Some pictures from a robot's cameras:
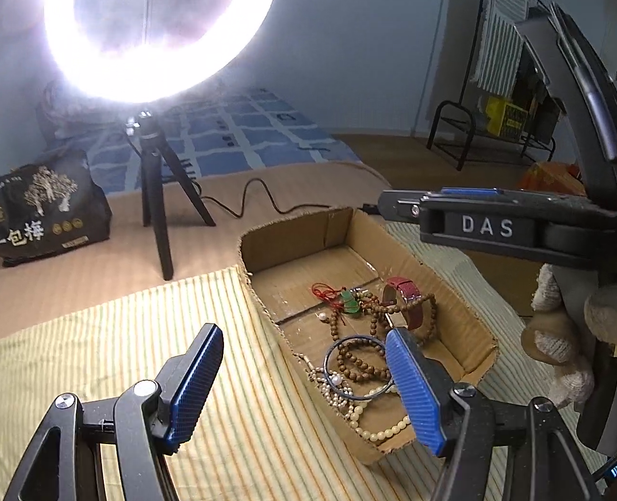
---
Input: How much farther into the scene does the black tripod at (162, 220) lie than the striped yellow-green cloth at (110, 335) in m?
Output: 0.065 m
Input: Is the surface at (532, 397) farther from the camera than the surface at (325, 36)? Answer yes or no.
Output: No
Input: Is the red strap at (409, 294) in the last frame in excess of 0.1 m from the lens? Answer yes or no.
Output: Yes
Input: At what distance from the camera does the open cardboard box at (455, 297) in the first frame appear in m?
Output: 0.281 m
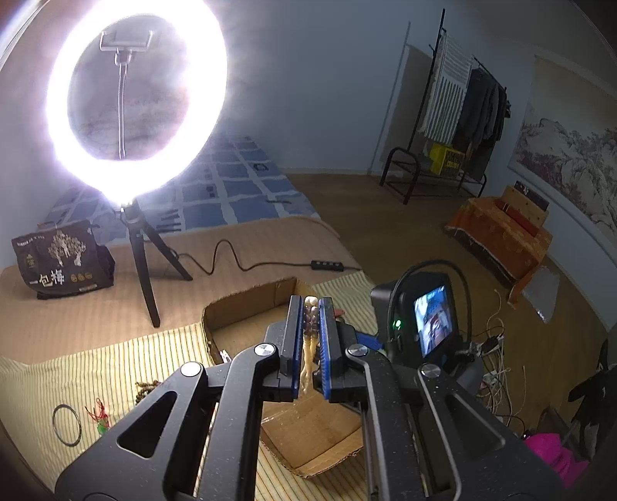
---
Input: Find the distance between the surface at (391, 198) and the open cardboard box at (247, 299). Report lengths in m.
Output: 1.663 m
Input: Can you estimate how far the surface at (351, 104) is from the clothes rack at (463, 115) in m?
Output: 1.038 m
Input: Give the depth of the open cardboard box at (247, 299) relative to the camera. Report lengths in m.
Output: 0.343 m
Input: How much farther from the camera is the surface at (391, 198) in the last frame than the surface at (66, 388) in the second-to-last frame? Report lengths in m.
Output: 1.564 m
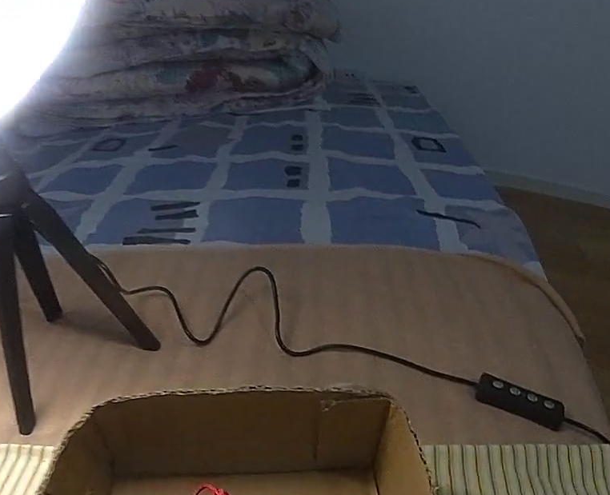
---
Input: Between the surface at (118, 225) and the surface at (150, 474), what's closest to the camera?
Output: The surface at (150, 474)
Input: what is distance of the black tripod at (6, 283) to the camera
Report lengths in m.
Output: 0.275 m
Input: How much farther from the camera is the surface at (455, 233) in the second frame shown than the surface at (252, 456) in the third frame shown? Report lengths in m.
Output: 1.182 m
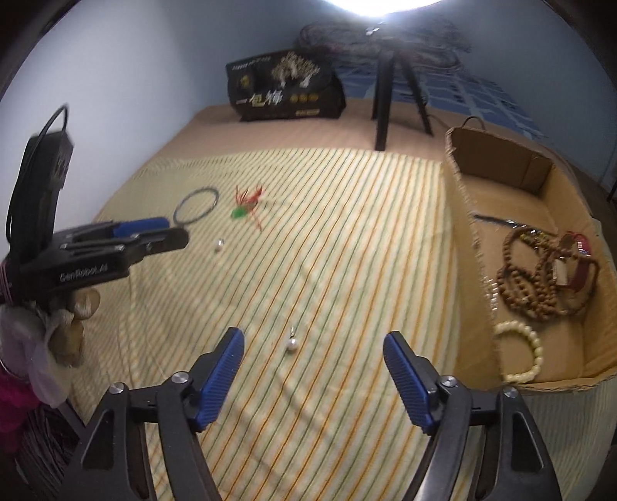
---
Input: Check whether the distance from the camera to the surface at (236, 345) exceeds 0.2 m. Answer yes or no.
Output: No
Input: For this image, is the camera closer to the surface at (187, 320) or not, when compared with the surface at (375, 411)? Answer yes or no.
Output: No
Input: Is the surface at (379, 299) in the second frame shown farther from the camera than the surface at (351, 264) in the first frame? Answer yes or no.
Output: No
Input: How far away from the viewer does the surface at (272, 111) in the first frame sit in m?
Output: 0.991 m
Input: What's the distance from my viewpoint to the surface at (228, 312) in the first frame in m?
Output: 0.311 m
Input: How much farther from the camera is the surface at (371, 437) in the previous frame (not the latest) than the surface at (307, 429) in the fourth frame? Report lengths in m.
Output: 0.116 m
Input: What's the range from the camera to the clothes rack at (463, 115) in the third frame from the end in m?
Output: 1.558 m
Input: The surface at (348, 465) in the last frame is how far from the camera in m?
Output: 0.112 m
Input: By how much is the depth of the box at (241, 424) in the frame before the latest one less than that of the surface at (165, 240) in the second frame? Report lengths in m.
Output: 0.233 m
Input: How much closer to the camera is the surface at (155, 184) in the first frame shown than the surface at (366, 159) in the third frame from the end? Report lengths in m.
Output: 1.683 m
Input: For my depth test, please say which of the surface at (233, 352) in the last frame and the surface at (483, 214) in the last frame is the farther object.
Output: The surface at (483, 214) in the last frame
